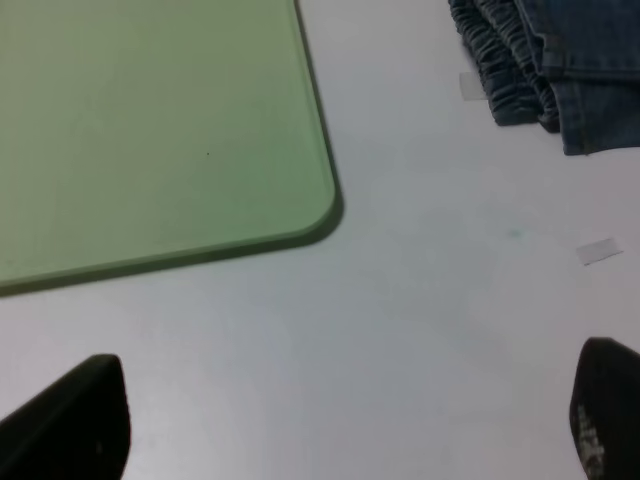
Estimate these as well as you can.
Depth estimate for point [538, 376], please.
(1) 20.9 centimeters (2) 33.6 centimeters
(2) 33.6 centimeters
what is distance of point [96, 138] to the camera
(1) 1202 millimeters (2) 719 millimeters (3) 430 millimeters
(3) 430 millimeters
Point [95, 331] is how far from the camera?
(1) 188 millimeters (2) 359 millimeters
(2) 359 millimeters
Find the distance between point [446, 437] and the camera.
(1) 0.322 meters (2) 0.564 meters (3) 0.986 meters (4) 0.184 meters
(1) 0.322 meters
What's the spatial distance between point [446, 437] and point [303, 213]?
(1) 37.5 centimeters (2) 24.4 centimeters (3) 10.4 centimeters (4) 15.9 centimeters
(4) 15.9 centimeters
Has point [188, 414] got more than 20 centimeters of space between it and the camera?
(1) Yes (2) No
(1) Yes
